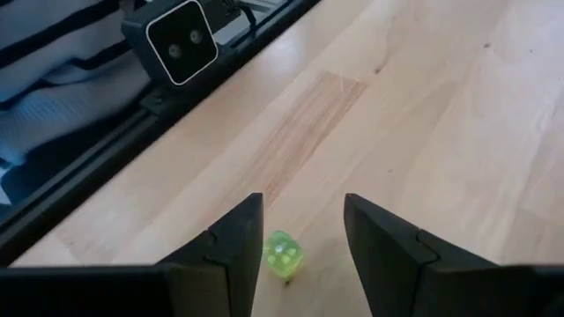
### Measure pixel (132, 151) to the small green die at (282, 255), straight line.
123 mm

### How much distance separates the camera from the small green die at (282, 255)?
122 mm

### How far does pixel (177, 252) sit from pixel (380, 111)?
144 mm

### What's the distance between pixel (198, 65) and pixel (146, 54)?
34 mm

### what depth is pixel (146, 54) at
178 mm

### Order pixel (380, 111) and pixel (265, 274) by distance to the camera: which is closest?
pixel (265, 274)

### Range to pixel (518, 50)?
186 mm

